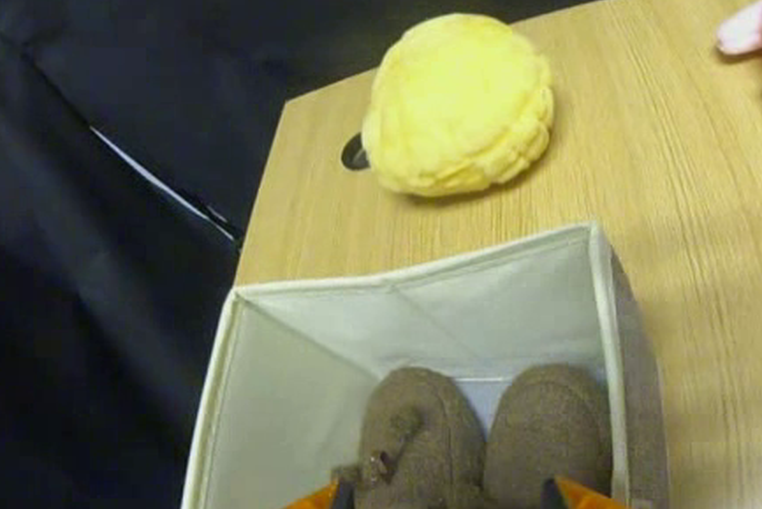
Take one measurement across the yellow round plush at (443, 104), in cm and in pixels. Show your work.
Actual size ≈ 13.6 cm
Edges: (368, 104), (551, 104)
Size in the image = 551 - 368 = 183 px
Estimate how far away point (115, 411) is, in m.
0.68
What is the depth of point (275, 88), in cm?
76.1
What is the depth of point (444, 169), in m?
0.40
